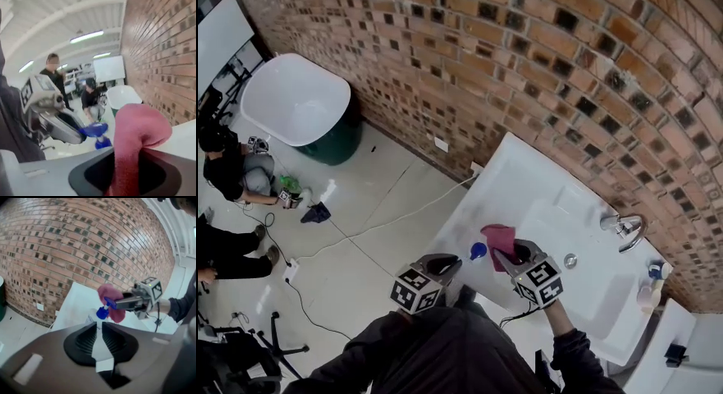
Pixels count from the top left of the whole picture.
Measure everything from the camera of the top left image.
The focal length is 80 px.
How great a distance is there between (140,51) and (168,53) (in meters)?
0.693

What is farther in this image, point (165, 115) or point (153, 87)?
point (153, 87)

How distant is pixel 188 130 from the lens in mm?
167

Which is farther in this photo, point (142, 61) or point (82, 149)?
point (82, 149)

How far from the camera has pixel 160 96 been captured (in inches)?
24.19

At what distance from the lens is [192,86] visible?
23.0cm

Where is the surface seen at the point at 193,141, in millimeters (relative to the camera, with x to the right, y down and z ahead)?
(299, 142, 128)

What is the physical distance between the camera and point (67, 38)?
10.554 feet

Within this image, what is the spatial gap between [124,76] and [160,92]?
2779 millimetres

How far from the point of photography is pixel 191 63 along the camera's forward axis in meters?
0.212

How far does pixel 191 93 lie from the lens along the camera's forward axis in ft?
0.781

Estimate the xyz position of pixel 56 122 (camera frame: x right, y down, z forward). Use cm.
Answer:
(-8.8, 4.8, 17.1)

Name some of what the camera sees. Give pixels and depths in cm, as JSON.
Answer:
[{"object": "pink cloth", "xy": [135, 128], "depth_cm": 7.4}]

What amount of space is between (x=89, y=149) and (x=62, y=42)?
4154 millimetres

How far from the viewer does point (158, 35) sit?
0.447 m

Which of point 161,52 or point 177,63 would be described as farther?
point 161,52

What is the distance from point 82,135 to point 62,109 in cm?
10.0

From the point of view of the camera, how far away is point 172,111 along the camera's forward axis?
16.93 inches
